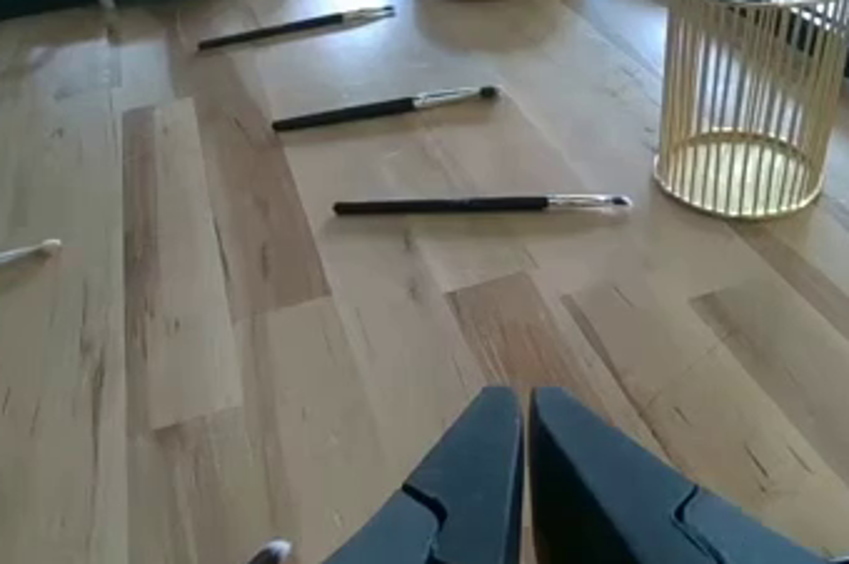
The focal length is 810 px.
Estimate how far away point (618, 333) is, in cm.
31.5
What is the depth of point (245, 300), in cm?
34.8
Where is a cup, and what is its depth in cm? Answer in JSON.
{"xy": [760, 76], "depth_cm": 33.9}
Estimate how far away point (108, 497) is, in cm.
27.3
